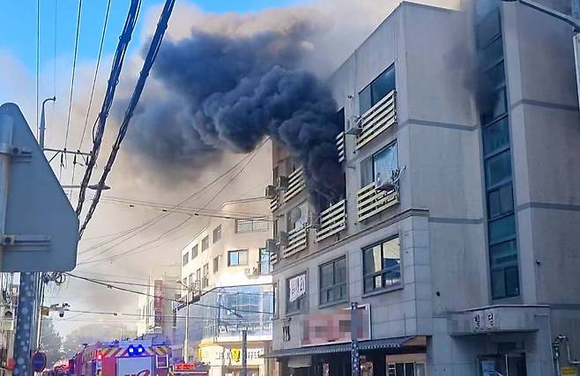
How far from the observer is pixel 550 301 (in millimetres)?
15984

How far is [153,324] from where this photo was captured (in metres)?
78.3

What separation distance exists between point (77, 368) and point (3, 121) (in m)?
18.2

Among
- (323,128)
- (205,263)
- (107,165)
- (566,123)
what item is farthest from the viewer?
(205,263)

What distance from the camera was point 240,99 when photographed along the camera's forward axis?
2516 cm

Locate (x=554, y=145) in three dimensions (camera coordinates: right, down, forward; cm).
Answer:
(635, -101, 1703)

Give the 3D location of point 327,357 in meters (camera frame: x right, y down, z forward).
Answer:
(1.25, 5.63, 23.64)

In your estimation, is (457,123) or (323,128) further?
(323,128)

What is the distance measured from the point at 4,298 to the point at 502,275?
73.8 ft

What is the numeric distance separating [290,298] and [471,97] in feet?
38.8

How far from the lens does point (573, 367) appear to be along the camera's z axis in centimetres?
1555

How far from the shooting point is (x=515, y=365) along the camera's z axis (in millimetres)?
16562

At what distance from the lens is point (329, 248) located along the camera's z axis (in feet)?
76.0

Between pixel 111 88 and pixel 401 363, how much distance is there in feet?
40.3

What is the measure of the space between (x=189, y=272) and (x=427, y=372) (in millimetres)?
52318

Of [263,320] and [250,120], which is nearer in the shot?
[250,120]

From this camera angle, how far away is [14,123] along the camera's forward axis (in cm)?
309

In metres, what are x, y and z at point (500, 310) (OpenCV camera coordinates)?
(4.58, 2.67, 15.48)

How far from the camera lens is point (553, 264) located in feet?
53.4

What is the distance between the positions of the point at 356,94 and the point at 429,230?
19.0 feet

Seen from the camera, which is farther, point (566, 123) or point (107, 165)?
point (566, 123)

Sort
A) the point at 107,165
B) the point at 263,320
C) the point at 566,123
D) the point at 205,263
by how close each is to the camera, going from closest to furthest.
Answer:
the point at 107,165 < the point at 566,123 < the point at 263,320 < the point at 205,263

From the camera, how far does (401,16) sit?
18.9 meters
